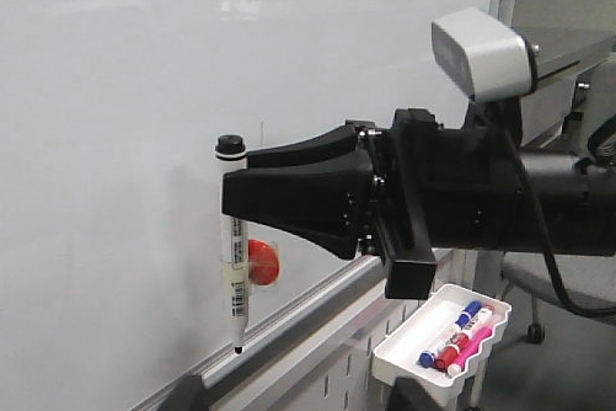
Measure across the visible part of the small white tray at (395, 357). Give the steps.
Physical span: about 9.5 cm
Opposite edges: (410, 318), (477, 368)
Span in pixels = sqrt((477 - 410)^2 + (368 - 318)^2) = 84 px
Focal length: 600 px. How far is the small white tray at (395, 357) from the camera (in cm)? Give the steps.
Distance = focal length * physical span / span in pixels = 600 * 9.5 / 84 = 67.9 cm
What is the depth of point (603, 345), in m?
1.91
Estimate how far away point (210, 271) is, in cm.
36.7
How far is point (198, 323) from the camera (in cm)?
36.9
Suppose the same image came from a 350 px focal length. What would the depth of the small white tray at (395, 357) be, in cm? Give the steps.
Distance = focal length * physical span / span in pixels = 350 * 9.5 / 84 = 39.6 cm
